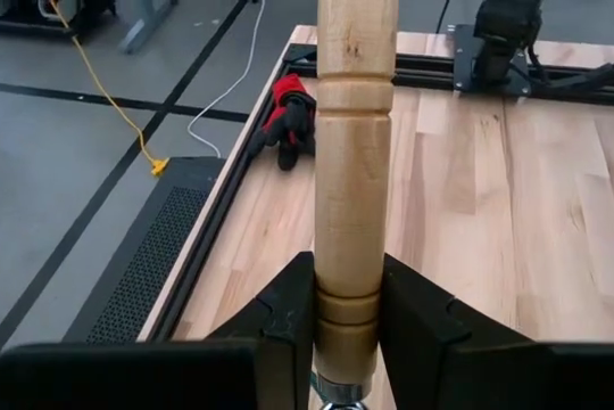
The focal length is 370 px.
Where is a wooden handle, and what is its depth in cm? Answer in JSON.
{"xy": [357, 22], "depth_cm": 7.5}
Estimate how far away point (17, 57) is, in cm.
243.6
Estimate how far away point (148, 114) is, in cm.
202.0
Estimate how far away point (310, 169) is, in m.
0.570
